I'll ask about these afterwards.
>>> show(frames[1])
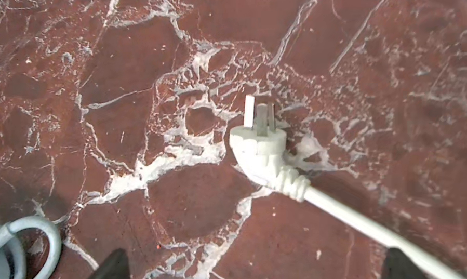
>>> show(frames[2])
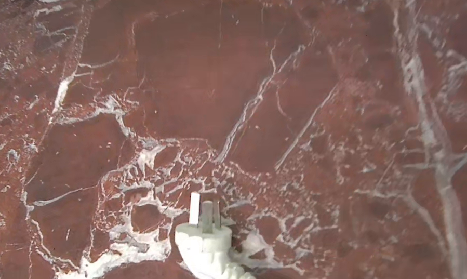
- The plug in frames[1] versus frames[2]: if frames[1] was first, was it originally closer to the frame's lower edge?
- No
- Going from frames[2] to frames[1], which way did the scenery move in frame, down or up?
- Up
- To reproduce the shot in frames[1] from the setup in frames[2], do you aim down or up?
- Down
